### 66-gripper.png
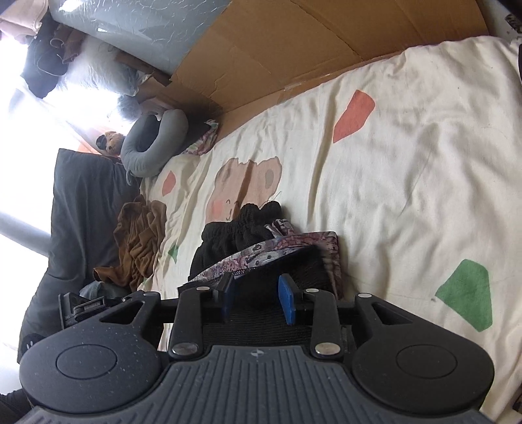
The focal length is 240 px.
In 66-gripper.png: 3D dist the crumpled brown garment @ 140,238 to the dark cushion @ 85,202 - 32.7cm
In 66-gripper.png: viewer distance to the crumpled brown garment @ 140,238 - 63.0cm
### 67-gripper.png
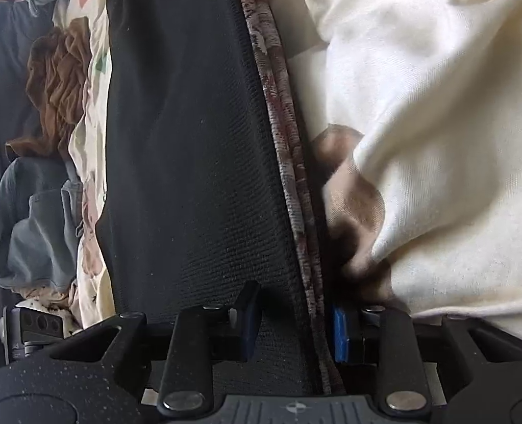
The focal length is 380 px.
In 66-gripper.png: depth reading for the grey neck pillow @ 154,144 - 66.8cm
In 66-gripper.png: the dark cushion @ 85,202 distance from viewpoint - 71.4cm
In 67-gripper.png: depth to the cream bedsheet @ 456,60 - 8.0cm
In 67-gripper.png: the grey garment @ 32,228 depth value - 71.3cm
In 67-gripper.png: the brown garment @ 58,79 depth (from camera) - 68.2cm
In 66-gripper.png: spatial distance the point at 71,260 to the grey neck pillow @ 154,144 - 54.0cm
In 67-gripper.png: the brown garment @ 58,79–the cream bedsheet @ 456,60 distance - 80.4cm
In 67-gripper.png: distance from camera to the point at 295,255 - 12.2cm
